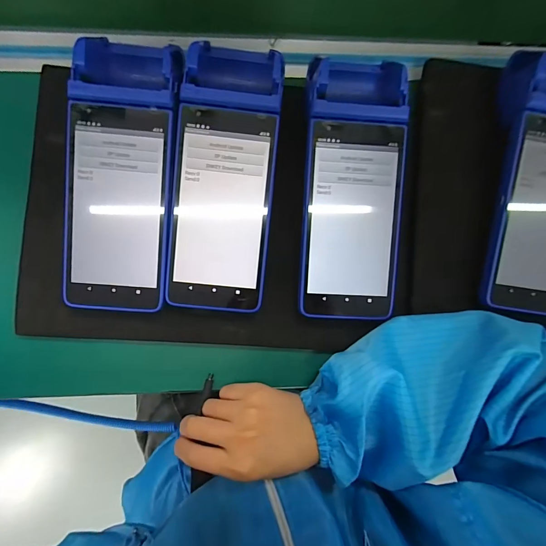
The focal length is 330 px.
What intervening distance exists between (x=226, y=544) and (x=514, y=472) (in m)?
0.213

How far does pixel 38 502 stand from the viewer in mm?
1363

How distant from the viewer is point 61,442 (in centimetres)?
143.0

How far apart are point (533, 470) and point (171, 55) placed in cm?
39.6

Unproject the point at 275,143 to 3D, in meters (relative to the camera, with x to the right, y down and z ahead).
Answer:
(0.002, -0.105, 0.266)

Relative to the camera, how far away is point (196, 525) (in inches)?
10.04

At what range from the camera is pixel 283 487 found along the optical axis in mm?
279

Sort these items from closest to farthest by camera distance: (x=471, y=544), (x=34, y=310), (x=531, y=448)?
(x=471, y=544)
(x=531, y=448)
(x=34, y=310)

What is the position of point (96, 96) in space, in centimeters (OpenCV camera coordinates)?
(-13.7, -13.7, 25.5)

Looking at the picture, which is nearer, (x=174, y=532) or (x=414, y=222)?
(x=174, y=532)

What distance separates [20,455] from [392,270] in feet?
5.640

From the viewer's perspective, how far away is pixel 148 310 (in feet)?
0.887

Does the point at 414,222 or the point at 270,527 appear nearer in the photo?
the point at 270,527

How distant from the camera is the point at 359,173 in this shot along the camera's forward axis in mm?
269

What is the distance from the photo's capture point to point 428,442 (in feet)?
0.780

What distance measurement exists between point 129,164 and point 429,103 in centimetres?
27.6

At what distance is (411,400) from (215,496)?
19.3 centimetres

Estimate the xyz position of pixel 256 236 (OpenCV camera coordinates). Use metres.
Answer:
(-0.014, -0.030, 0.272)

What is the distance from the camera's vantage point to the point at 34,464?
53.90 inches

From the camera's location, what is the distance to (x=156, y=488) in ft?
1.251

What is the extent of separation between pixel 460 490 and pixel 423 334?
0.107 metres

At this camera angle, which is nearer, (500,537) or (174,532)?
(500,537)

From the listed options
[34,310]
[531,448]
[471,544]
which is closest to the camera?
[471,544]
